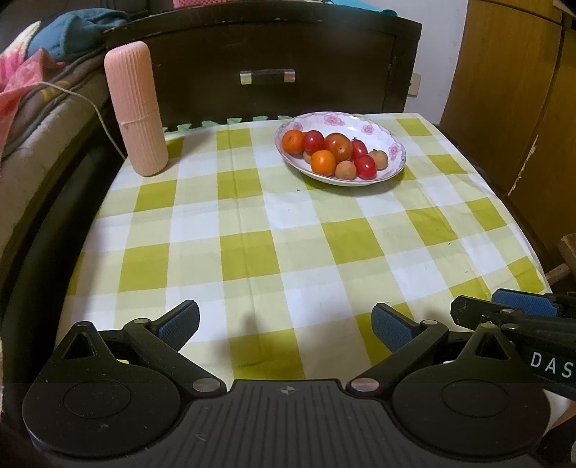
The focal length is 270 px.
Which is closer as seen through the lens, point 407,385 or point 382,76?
point 407,385

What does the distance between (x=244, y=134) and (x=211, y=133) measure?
57mm

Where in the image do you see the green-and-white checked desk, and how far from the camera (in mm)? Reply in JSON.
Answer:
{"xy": [251, 230], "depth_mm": 292}

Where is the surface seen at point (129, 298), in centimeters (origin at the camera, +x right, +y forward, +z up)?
(-15.6, 22.9, -5.5)

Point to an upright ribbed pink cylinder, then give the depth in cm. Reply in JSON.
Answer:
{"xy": [136, 107], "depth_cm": 26.1}

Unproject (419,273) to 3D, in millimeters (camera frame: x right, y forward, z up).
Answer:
(142, 262, -32)

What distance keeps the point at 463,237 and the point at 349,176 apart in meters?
0.170

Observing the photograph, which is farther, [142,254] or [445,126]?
[445,126]

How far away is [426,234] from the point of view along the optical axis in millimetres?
296

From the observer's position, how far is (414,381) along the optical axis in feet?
0.187

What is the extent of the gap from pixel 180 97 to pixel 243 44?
14.3cm

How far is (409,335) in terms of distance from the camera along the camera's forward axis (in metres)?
0.099

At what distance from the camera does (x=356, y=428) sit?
45 millimetres

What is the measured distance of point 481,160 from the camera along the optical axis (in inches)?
28.50

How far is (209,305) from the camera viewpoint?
0.234 meters

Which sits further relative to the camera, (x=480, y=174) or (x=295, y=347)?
(x=480, y=174)

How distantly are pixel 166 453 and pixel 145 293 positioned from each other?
0.230m

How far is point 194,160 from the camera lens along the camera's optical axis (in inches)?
14.64

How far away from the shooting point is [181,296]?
0.236 m
